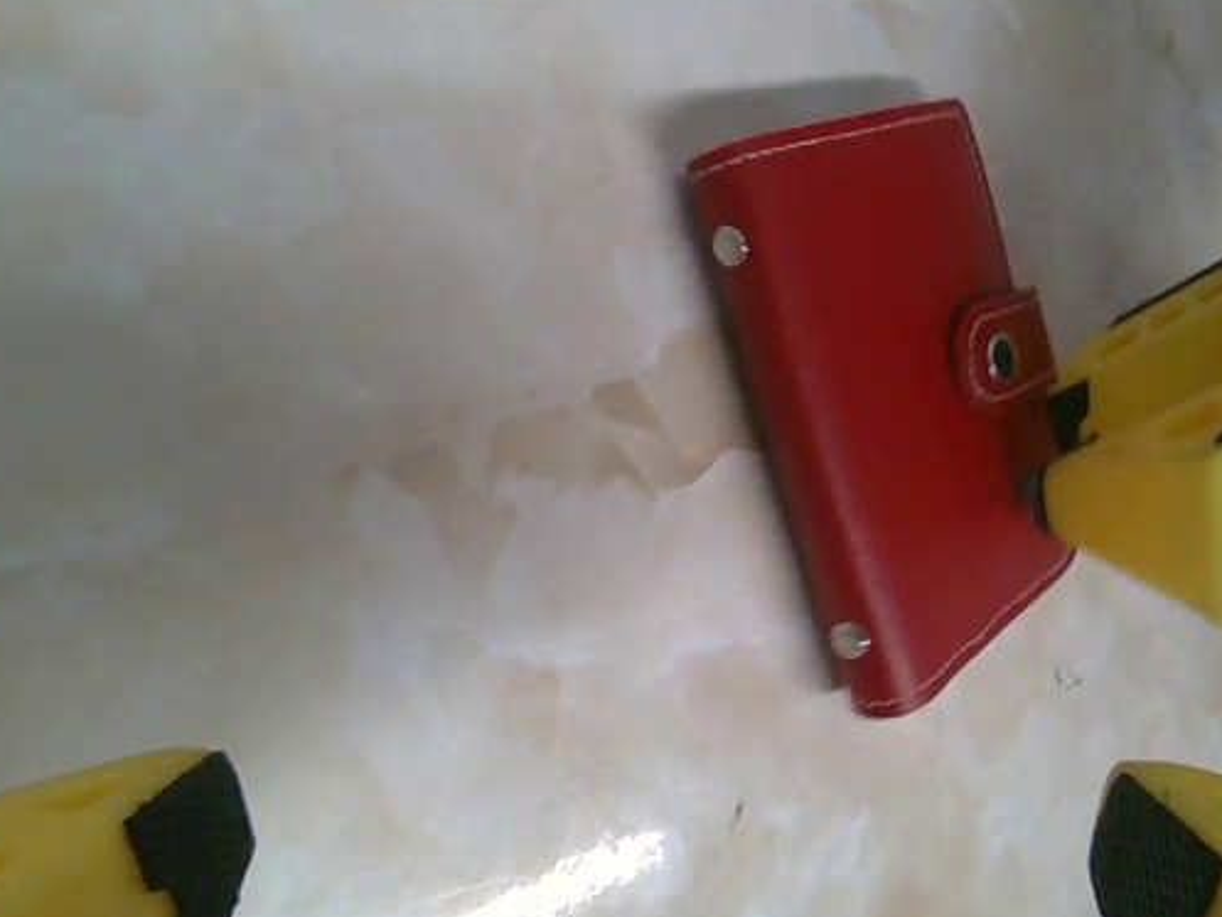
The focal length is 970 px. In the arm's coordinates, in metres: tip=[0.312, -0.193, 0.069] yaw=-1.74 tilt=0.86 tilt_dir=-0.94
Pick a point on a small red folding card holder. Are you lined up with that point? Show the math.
Small red folding card holder: at (896, 345)
Going straight down, the gripper lands at: (421, 729)
Gap right in the picture ~ 0.081 m
Gap up in the picture ~ 0.064 m
Picture right, in the arm's axes = (cos(yaw), sin(yaw)) = (cos(-1.74), sin(-1.74)) = (-0.168, -0.986)
Picture up, in the arm's axes = (-sin(yaw), cos(yaw)) = (0.986, -0.168)
Move = gap right * picture right + gap up * picture up = 0.081 * (-0.168, -0.986) + 0.064 * (0.986, -0.168) = (0.049, -0.091) m
Goal = tip + move = (0.312, -0.193) + (0.049, -0.091) = (0.361, -0.284) m
Length of the move = sqrt(0.049**2 + (-0.091)**2) = 0.103 m
Lined up (within 0.02 m)? 0.103 >= 0.02, so no
